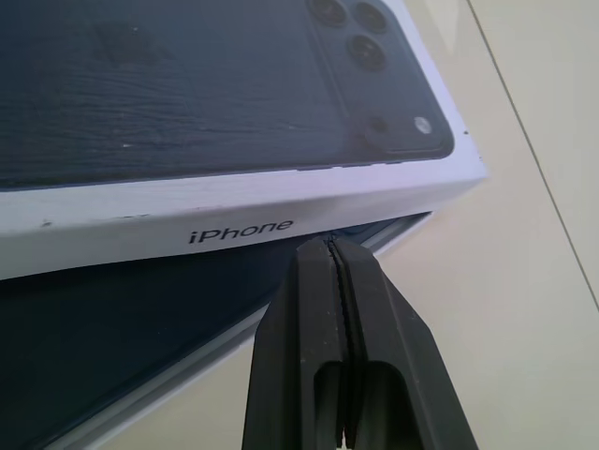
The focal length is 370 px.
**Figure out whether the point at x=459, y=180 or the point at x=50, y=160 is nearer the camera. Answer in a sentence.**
From the camera's viewpoint, the closer of the point at x=50, y=160 and the point at x=459, y=180 is the point at x=50, y=160.

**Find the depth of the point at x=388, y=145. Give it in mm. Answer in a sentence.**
The camera is separated from the point at x=388, y=145 by 120 millimeters.

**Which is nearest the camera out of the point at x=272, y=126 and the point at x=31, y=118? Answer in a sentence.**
Between the point at x=31, y=118 and the point at x=272, y=126, the nearer to the camera turns out to be the point at x=31, y=118.

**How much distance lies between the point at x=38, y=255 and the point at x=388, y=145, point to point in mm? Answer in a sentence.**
In the real scene, the point at x=38, y=255 and the point at x=388, y=145 are separated by 101 millimeters, point to point.

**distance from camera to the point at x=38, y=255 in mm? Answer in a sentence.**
The point at x=38, y=255 appears at a camera distance of 78 millimeters.

